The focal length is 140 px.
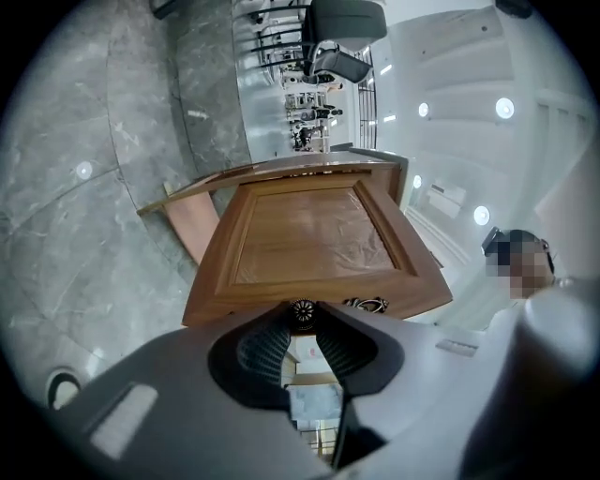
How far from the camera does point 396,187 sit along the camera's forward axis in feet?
0.892

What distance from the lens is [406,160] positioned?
239mm

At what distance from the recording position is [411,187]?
0.840 feet

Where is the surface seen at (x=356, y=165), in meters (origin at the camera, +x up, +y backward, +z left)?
(0.146, -0.264, -0.113)

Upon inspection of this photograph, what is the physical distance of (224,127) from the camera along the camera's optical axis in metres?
0.536

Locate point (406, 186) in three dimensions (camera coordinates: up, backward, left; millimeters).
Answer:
(107, -253, -223)

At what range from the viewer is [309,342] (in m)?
1.743

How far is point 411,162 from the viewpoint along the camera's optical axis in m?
0.234

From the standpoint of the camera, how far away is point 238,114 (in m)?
0.514

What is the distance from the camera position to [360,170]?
270 mm

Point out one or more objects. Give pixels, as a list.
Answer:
- open door (309, 235)
